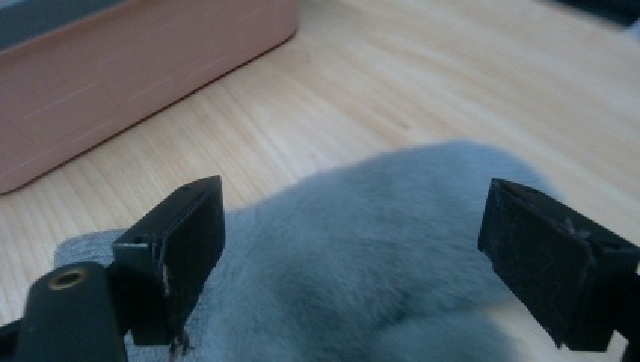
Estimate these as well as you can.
Q: which of the spot at pixel [420, 141] and the spot at pixel [590, 260] does the camera see from farther away
Return JSON.
A: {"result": "spot at pixel [420, 141]"}
Q: From where this photo was taken, how far away is the spot at pixel [446, 131]? Give it in inches. Return JSON.
A: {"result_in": 8.0}
Q: Seen from the camera, which is farther off, the spot at pixel [421, 322] or the spot at pixel [553, 32]? Return JSON.
A: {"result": "spot at pixel [553, 32]"}
Q: Estimate how far the spot at pixel [420, 141] lies from the spot at pixel [421, 322] in the physical scene. Give it in inches. Return JSON.
A: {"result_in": 4.3}
Q: Between the spot at pixel [590, 260] and the spot at pixel [458, 303], how far is it? Give it in inches. Return JSON.
A: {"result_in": 3.1}
Q: Determine whether the spot at pixel [458, 303] is located at a distance greater than 10 inches from the camera. Return JSON.
A: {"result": false}
